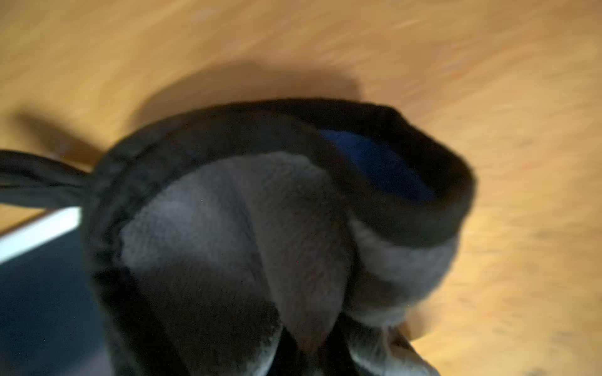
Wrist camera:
- distance camera to pixel [277, 76] (meters): 0.078
- straight-line distance pixel [527, 231] to pixel [499, 169] (meters): 0.035
- distance from camera to pixel [499, 169] (meters): 0.091
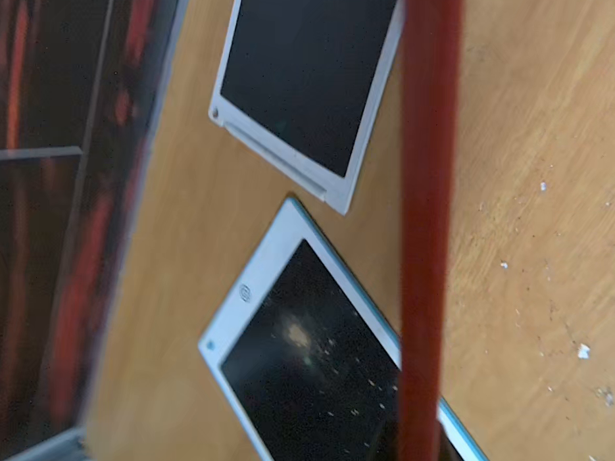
- distance camera to the speckled tablet at [302, 390] (meters): 0.344
- straight-line distance pixel [371, 433] to the speckled tablet at [302, 390] (meters): 0.061
- distance from camera to pixel [371, 433] (meters): 0.307
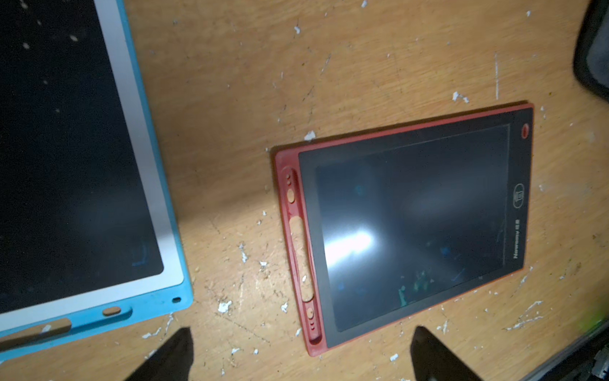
- distance camera to the red-framed black drawing tablet at [407, 225] (meters): 0.189
- straight-line distance pixel [272, 167] to the red-framed black drawing tablet at [407, 225] (meters): 0.112
- distance from camera to pixel [153, 267] (meters): 0.135
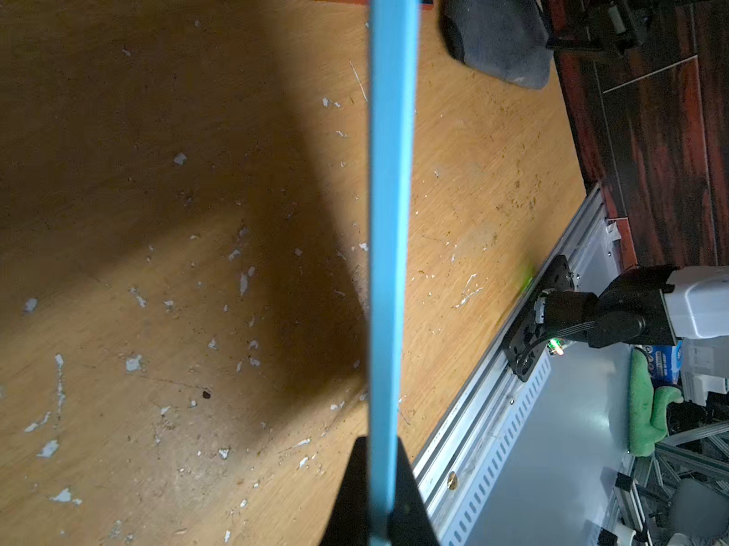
- distance camera to pixel [566, 442] (meters): 0.488
- straight-line distance pixel [144, 467] to pixel [441, 412] (meters): 0.263
- distance from camera to pixel [46, 134] (meters): 0.159
